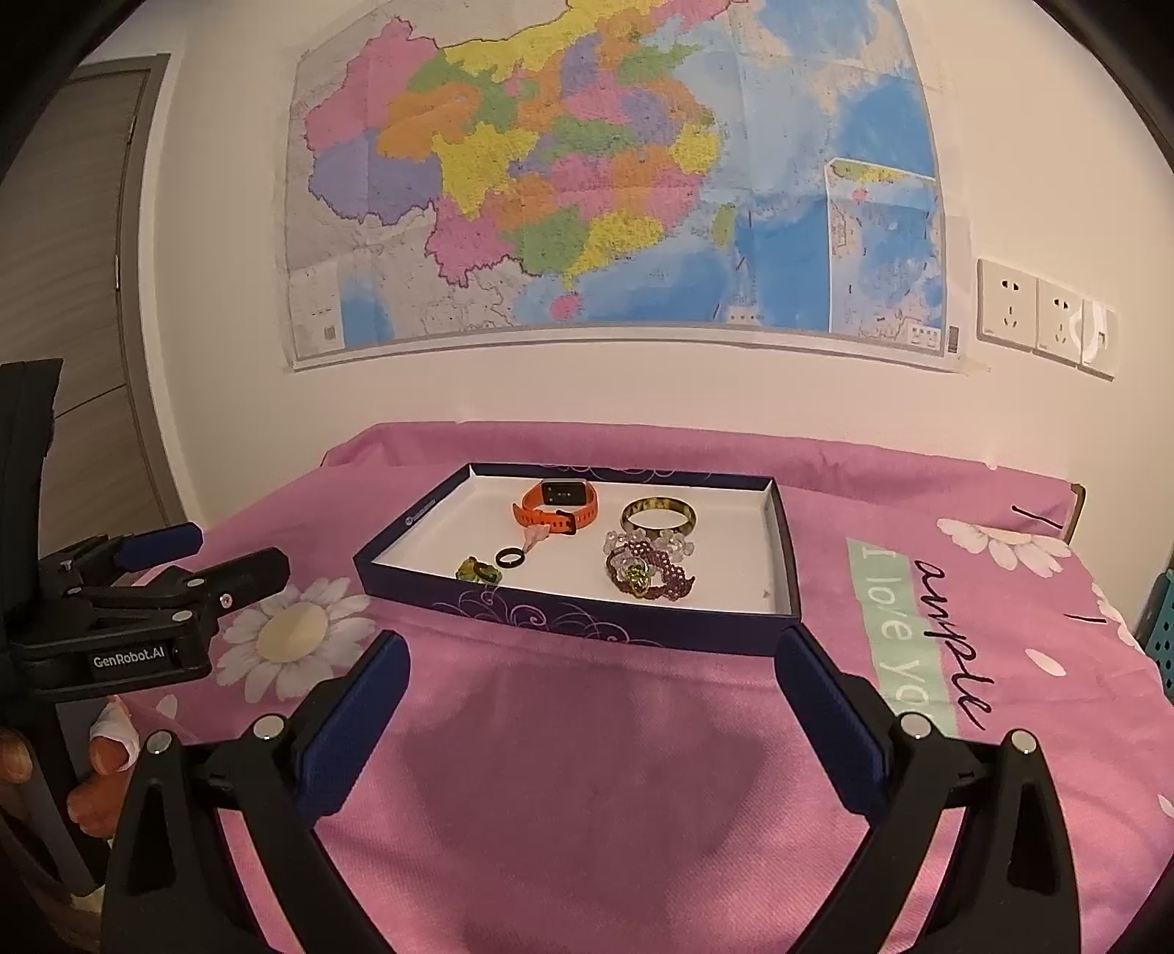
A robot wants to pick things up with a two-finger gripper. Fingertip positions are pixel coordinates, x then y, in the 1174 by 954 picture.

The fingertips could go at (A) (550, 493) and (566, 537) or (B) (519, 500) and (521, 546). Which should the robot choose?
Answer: A

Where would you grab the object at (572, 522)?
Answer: [[504, 520], [608, 510]]

